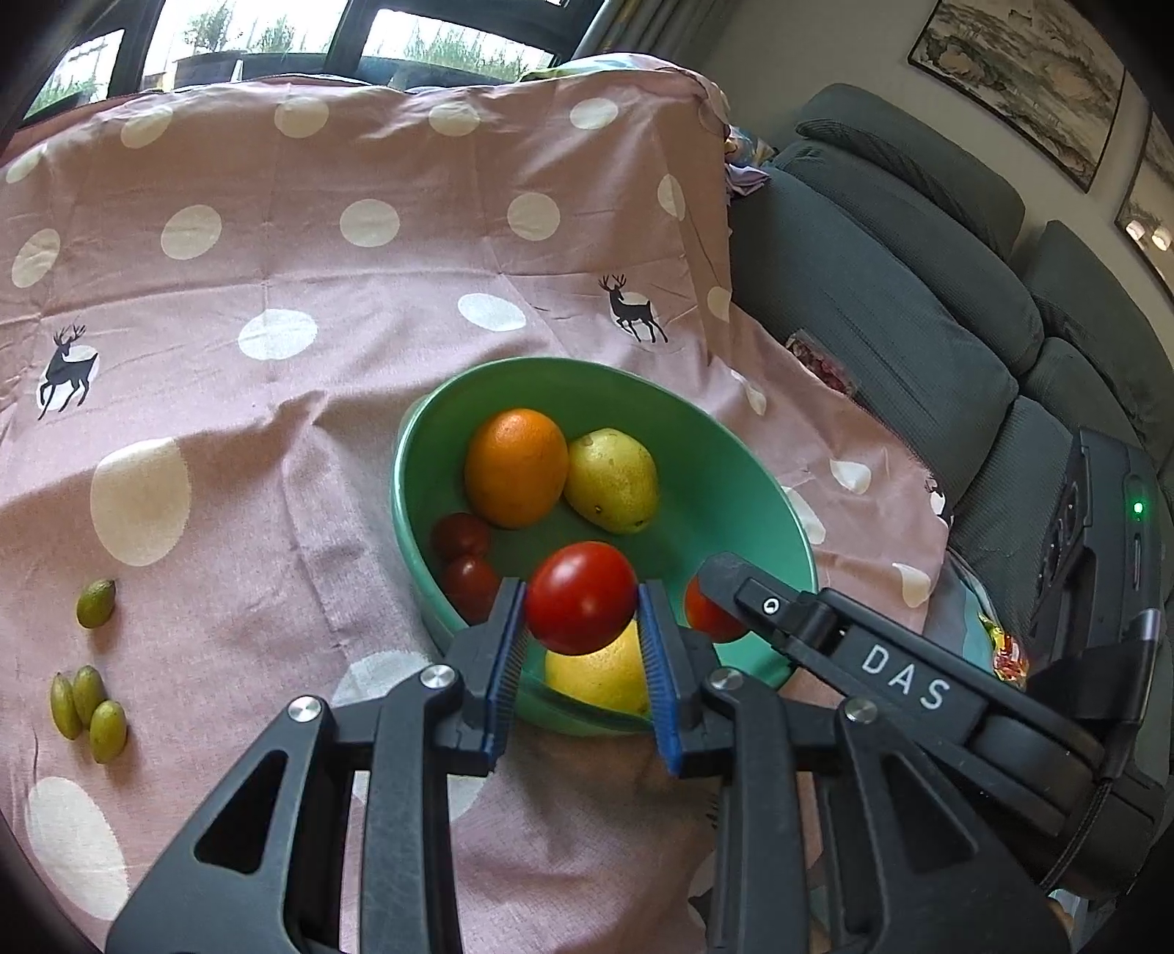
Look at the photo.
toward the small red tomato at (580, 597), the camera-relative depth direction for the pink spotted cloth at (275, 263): closer
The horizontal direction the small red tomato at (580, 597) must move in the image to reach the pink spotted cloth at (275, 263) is left.
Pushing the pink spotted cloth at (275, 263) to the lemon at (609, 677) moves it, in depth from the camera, closer
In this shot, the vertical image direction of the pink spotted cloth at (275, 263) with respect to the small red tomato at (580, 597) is up.
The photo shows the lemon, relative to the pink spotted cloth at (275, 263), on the right.
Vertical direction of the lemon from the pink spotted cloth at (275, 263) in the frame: down
